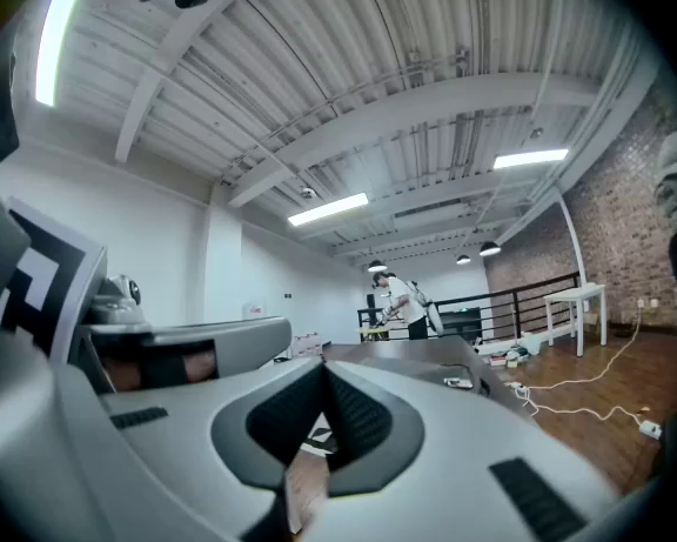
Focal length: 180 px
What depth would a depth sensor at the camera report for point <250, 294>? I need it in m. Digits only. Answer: 2.80
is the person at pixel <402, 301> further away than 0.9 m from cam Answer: Yes
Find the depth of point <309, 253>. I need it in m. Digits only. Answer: 4.52
